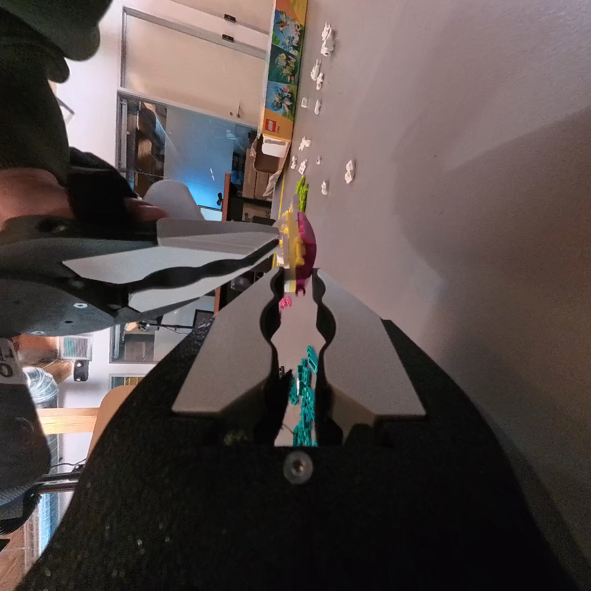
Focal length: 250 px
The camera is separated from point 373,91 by 0.187 m.
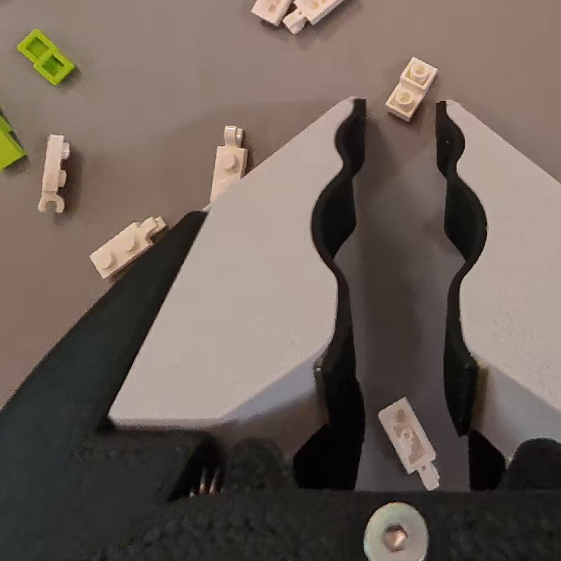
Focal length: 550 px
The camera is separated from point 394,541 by 0.059 m.
